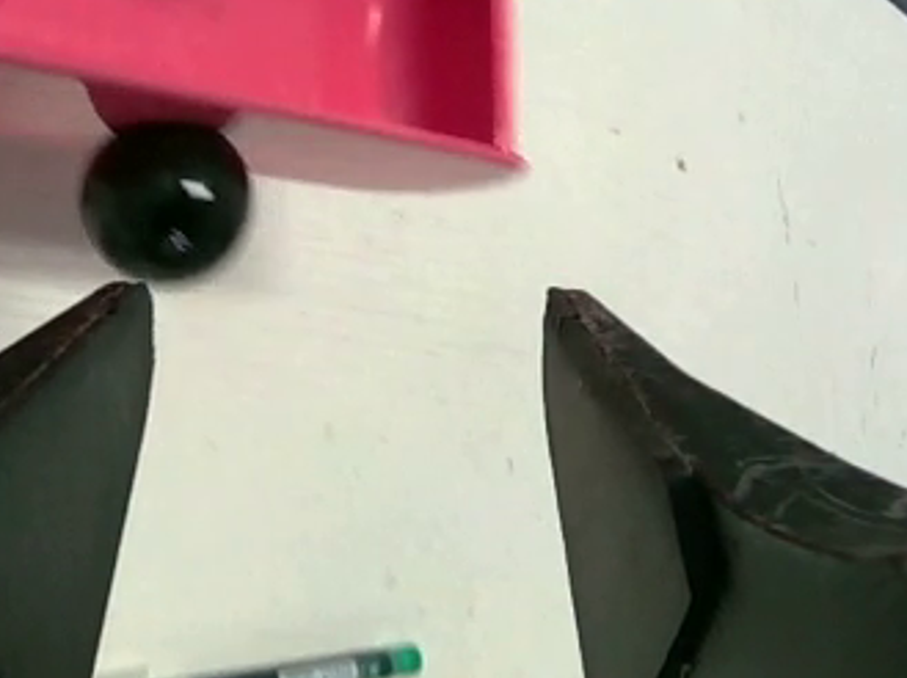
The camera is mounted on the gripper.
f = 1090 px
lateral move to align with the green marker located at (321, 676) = 0.5 in left
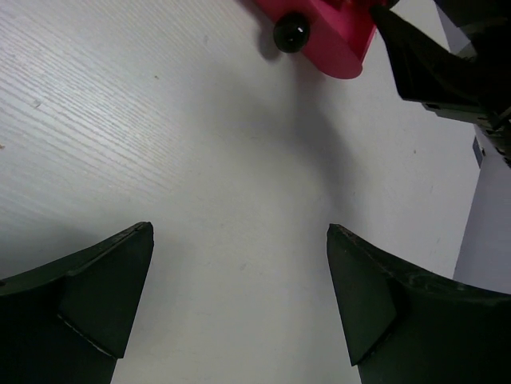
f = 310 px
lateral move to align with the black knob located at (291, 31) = 1.5 in right
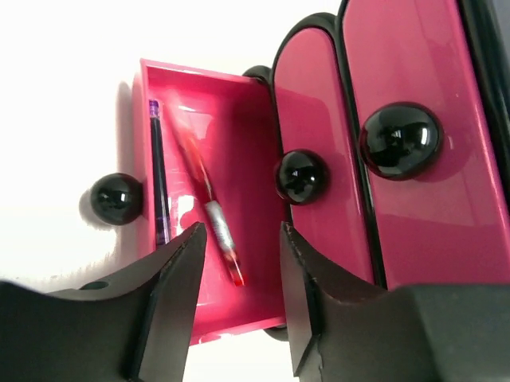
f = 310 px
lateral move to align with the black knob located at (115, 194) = 2.7 in left
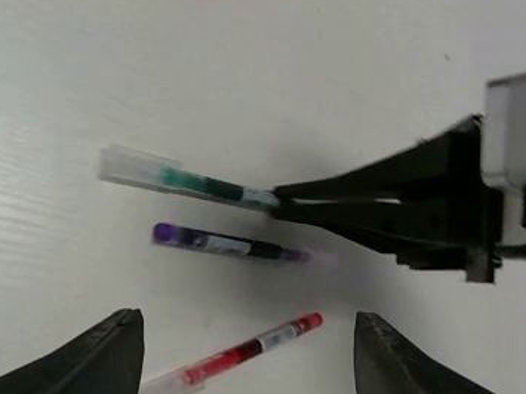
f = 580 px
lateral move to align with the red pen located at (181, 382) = 1.5 in left
